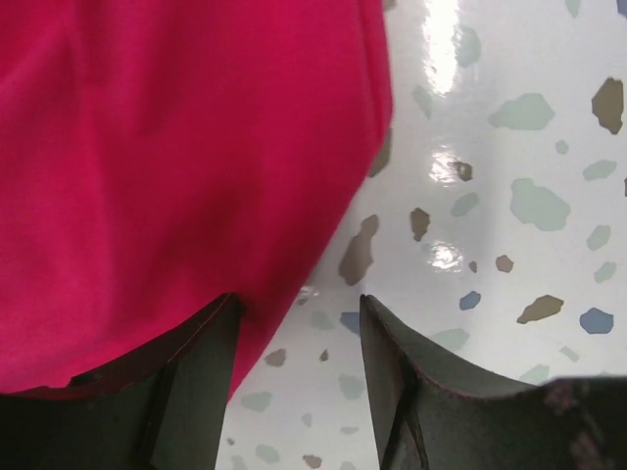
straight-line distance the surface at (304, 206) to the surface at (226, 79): 5.1 cm
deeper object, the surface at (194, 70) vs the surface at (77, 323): the surface at (77, 323)
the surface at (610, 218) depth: 14.6 cm
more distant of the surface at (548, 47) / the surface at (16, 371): the surface at (16, 371)
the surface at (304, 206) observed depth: 14.0 cm
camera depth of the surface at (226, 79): 13.0 cm
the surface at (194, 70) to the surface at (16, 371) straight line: 14.5 cm
